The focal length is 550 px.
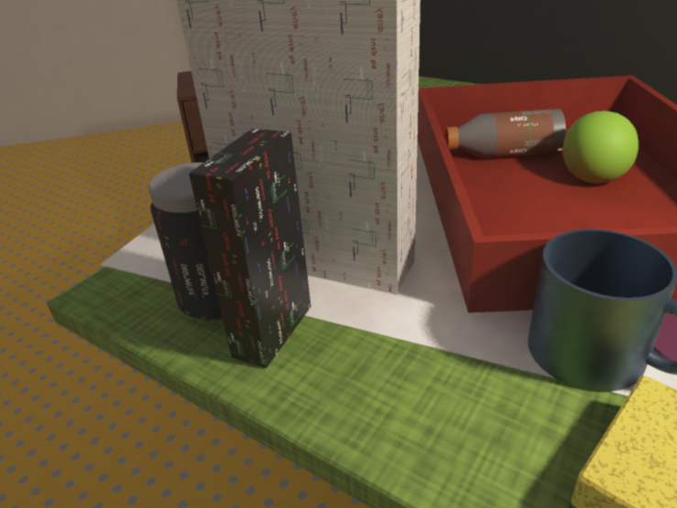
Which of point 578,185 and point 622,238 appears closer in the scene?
point 622,238

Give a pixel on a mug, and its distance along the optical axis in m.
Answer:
(604, 325), 0.376 m

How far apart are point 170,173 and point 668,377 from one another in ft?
1.402

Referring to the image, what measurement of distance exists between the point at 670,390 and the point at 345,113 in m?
0.301

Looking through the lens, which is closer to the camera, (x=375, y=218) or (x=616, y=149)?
(x=375, y=218)

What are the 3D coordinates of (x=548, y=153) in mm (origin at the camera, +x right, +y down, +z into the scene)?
(279, -133, 728)

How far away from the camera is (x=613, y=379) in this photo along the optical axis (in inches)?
15.83

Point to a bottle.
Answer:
(510, 133)

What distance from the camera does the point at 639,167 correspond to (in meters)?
0.692

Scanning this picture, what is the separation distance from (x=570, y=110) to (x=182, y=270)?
23.83 inches

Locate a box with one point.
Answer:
(254, 241)

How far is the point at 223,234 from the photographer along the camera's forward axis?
383 mm

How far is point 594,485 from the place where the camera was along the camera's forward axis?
314 mm

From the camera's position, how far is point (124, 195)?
266.7cm

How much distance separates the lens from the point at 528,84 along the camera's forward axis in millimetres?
765

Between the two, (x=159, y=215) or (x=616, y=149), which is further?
(x=616, y=149)

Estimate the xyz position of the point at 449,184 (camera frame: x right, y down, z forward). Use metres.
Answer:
(0.112, -0.070, 0.551)

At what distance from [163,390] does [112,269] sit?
1134 millimetres

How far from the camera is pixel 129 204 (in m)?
2.585

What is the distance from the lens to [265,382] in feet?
1.438
